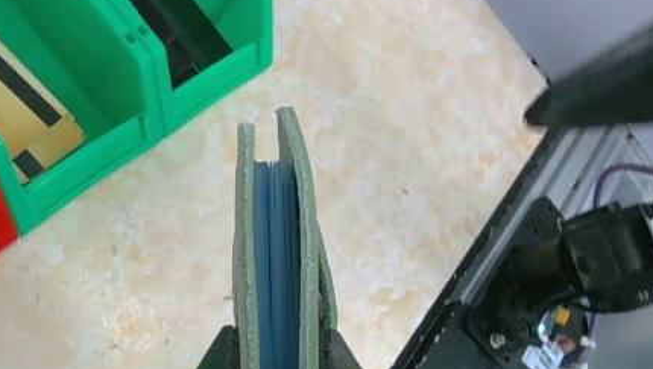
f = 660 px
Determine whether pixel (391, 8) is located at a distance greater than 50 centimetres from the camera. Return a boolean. True
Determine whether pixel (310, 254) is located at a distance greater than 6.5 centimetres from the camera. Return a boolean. True
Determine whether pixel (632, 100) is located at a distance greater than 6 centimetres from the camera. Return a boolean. True
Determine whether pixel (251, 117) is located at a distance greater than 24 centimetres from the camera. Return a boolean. True
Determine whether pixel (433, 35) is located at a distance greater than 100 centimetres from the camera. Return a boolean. False
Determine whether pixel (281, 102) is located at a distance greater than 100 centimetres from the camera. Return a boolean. False
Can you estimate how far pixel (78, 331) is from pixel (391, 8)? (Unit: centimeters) 44.5 centimetres.
